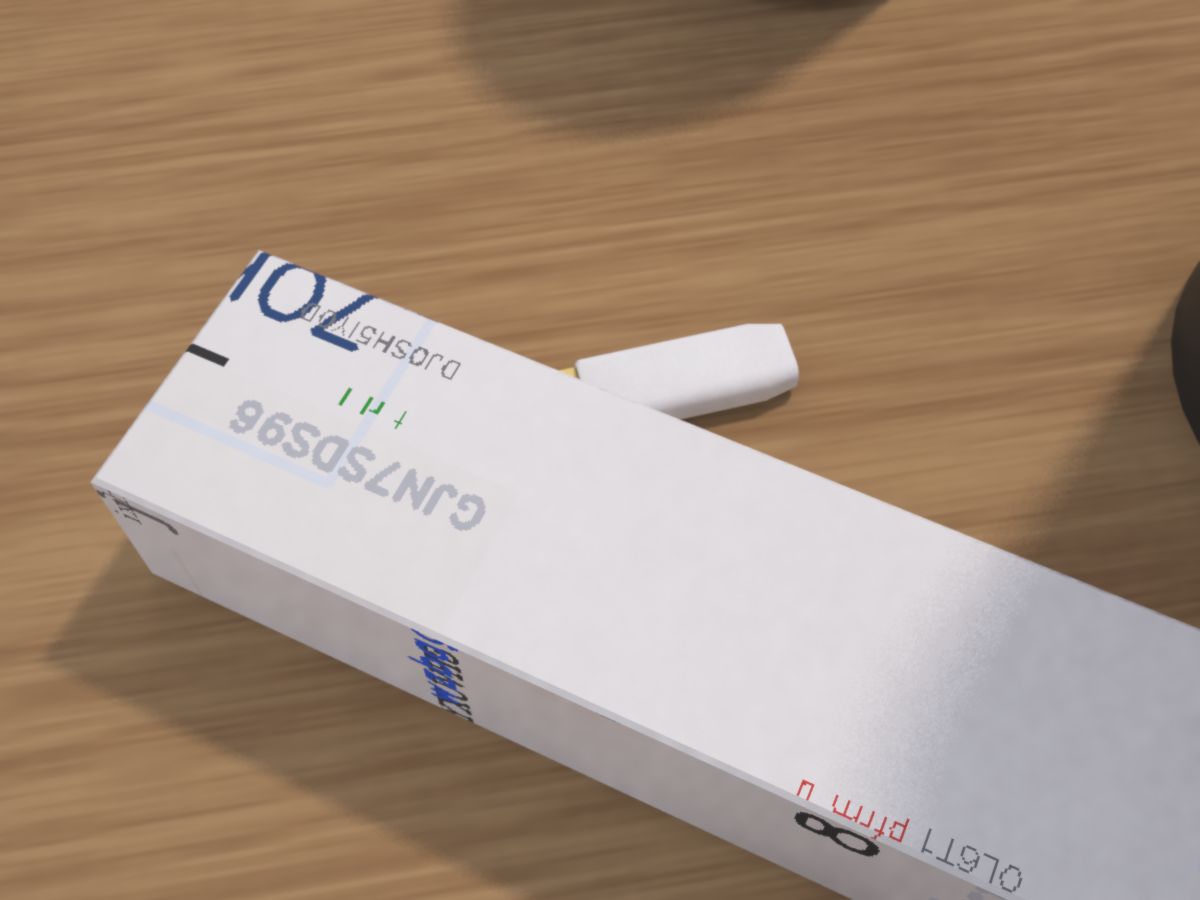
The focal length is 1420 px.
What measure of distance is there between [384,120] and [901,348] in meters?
0.116

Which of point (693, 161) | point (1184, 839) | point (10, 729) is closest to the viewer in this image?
point (1184, 839)

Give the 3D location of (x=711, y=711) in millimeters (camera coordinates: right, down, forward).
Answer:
(15, 36, 197)

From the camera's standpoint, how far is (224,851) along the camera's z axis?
22.3 cm

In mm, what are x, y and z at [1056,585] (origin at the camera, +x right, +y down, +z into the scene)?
(66, 20, 206)

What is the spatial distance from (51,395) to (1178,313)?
21.2 cm

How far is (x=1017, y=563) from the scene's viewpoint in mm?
208

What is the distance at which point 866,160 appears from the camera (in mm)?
290

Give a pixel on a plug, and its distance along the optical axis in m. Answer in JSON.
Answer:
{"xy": [698, 370], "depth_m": 0.256}

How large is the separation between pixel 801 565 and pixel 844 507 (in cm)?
1.2

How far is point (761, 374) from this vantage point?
25.5 centimetres

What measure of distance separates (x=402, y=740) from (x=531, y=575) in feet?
0.145

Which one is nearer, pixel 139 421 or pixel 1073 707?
pixel 1073 707

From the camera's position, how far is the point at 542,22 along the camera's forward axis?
1.013ft

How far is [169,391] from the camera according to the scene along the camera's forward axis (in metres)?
0.222

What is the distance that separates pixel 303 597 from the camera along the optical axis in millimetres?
215

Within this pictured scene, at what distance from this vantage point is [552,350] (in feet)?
0.879

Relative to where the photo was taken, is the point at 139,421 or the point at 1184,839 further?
the point at 139,421
